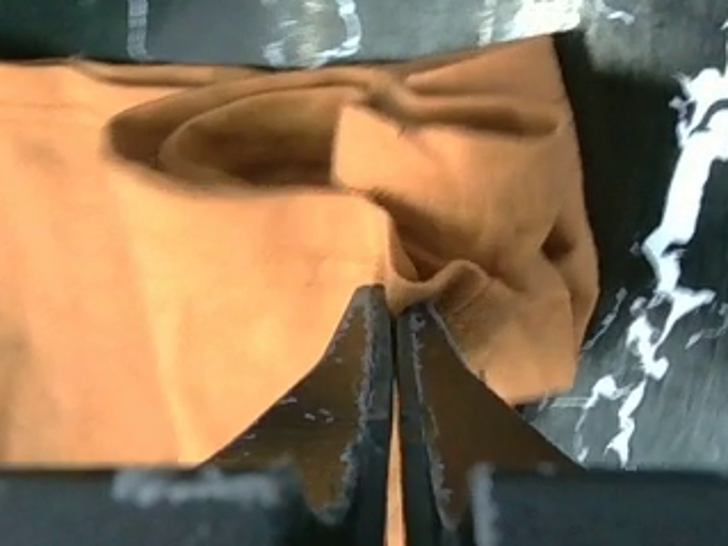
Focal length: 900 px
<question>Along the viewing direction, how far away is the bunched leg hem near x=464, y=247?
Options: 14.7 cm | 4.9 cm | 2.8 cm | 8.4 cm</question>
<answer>14.7 cm</answer>
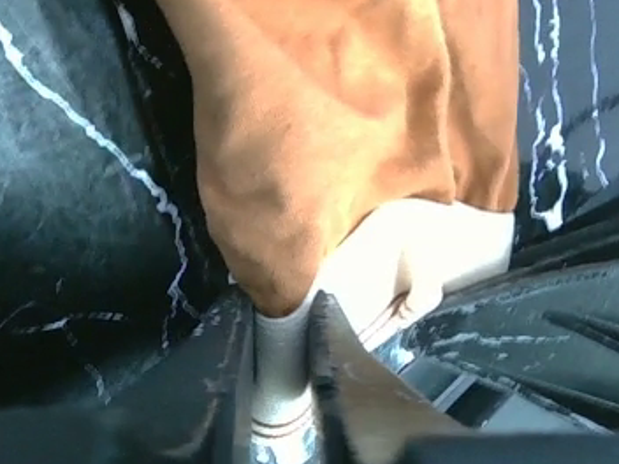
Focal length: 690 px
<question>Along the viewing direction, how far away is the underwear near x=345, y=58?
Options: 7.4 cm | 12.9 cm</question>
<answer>12.9 cm</answer>
